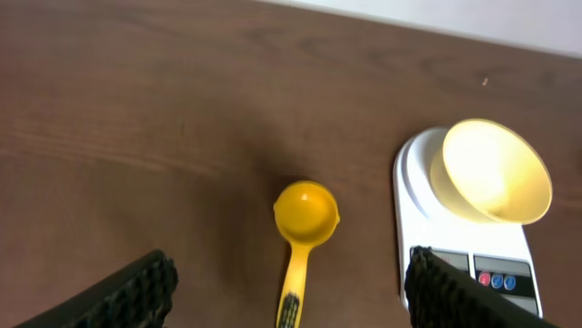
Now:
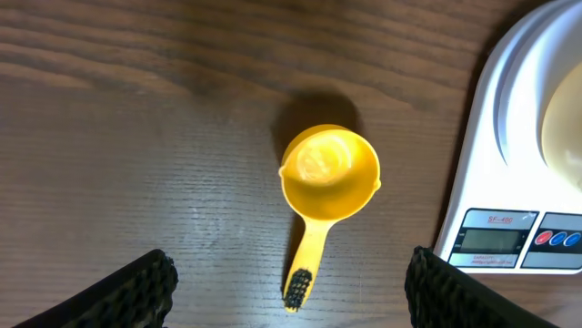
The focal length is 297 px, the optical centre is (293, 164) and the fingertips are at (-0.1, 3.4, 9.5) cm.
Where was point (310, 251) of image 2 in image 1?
[296, 275]
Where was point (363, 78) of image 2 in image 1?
[323, 171]
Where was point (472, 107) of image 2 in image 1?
[394, 188]
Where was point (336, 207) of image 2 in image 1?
[312, 238]
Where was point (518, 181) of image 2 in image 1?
[440, 228]
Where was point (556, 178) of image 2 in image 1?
[462, 220]
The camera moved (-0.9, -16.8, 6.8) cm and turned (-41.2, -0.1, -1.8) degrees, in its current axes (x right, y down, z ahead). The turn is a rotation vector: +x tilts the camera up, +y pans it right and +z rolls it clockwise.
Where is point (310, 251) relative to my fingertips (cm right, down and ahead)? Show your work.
Same point in image 1: (296, 275)
Lens distortion: small
With the camera's turn undone = (296, 275) rotated by (41.2, 0.1, 1.8) degrees = (297, 52)
Parallax in y = 52 − 251 = -199 px
Pixels from centre = 52 − 164 = -112 px
Depth = (focal length × move down − pixels from centre × move ahead) / parallax = (297 × (-16.8) − (-112) × 6.8) / (-199) = (-4989.6 − (-761.6)) / (-199) = -4228 / (-199) = 21.2 cm
Right of the camera = (x − centre x) × depth / focal length = (310 − 293) × 21.2 / 297 = 1.2 cm
Down from the camera = (y − centre y) × depth / focal length = (251 − 164) × 21.2 / 297 = 6.2 cm
Offset = (right, down, depth) − fingertips = (1.2, 6.2, 21.2) − (-0.1, 3.4, 9.5) = (1.3, 2.8, 11.7) cm
Between the fingers? no
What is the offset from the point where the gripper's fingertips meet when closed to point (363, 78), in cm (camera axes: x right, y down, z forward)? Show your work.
Same point in image 1: (323, 171)
Lens distortion: small
With the camera's turn undone = (323, 171) rotated by (41.2, 0.1, 1.8) degrees = (337, -82)
Parallax in y = -82 − 78 = -160 px
Pixels from centre = -82 − 164 = -246 px
Depth = (focal length × move down − pixels from centre × move ahead) / parallax = (297 × (-16.8) − (-246) × 6.8) / (-160) = (-4989.6 − (-1672.8)) / (-160) = -3316.8 / (-160) = 20.7 cm
Right of the camera = (x − centre x) × depth / focal length = (363 − 293) × 20.7 / 297 = 4.9 cm
Down from the camera = (y − centre y) × depth / focal length = (78 − 164) × 20.7 / 297 = -6.0 cm
Offset = (right, down, depth) − fingertips = (4.9, -6.0, 20.7) − (-0.1, 3.4, 9.5) = (5.0, -9.4, 11.2) cm
Between the fingers? no
